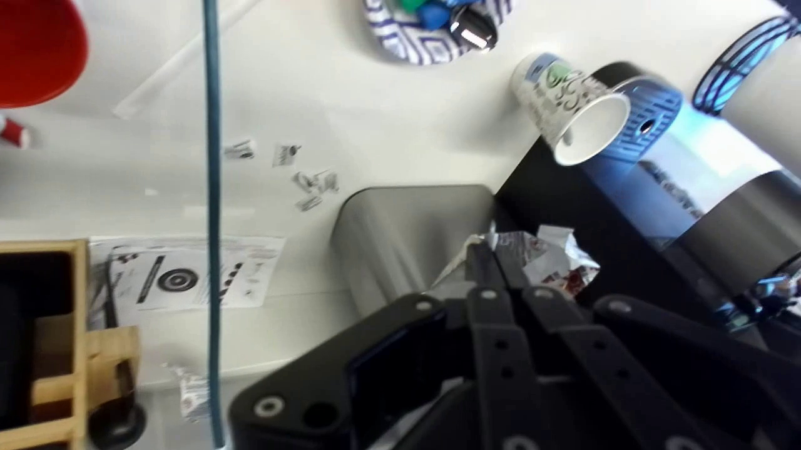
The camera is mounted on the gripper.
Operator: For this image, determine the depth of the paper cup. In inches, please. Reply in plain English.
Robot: Close to 17.8 inches.
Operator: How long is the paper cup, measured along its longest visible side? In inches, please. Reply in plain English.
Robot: That's around 4.9 inches.
